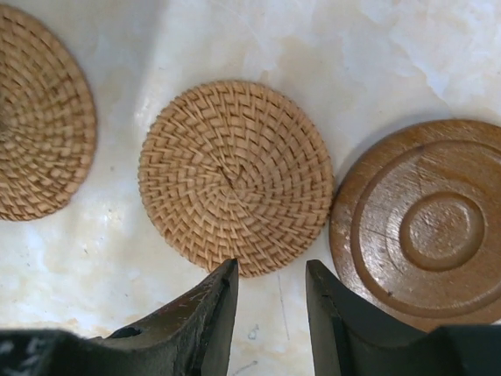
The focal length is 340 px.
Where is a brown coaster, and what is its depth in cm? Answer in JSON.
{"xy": [236, 173], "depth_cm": 17.1}
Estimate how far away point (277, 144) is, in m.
0.165
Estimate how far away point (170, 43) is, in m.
0.161
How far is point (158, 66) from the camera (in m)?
0.164
